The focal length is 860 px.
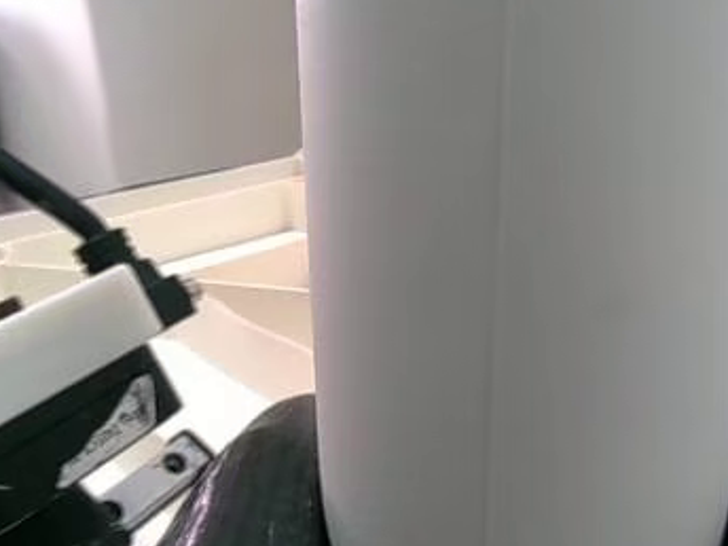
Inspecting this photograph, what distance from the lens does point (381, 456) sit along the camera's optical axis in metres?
0.061

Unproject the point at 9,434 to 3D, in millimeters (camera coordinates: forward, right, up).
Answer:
(127, -51, -24)

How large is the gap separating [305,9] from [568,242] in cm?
2.6

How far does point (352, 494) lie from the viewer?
6.4 centimetres

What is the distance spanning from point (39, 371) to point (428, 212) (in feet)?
0.302

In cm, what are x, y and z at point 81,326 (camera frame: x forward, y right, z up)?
(13.7, -4.4, -0.9)

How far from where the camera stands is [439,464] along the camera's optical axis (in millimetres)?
59

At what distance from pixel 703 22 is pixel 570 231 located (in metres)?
0.016

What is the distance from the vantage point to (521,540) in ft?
0.190

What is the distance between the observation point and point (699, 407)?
0.192 ft

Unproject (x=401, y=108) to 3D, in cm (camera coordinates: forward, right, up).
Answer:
(5.7, 0.3, 1.1)

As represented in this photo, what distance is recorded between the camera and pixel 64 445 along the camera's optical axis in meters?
0.133

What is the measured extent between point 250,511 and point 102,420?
3.12 inches

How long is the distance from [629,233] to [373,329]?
1.9cm

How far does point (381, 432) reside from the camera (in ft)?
0.200

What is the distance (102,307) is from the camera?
5.52 inches

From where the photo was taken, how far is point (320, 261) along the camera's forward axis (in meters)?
0.064
